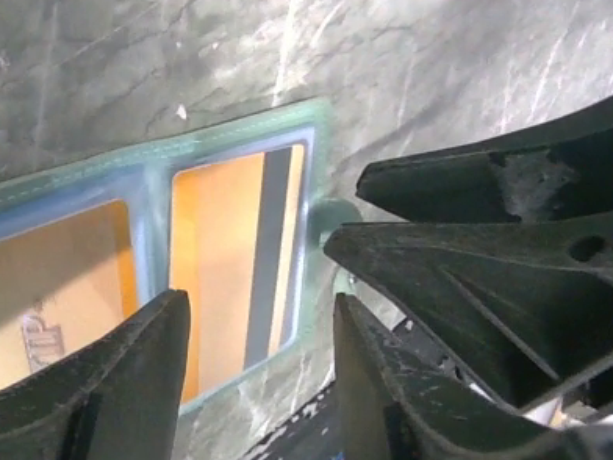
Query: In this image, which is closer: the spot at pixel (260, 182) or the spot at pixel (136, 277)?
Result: I'd say the spot at pixel (136, 277).
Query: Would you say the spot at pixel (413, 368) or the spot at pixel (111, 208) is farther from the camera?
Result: The spot at pixel (111, 208) is farther.
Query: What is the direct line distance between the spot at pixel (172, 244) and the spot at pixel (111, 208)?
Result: Just about 27 mm.
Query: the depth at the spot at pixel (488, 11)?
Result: 279 mm.
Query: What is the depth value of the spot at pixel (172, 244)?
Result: 187 mm, roughly.
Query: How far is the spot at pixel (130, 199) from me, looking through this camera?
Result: I'd say 169 mm.
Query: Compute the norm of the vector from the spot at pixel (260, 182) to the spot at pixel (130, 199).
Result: Roughly 51 mm.
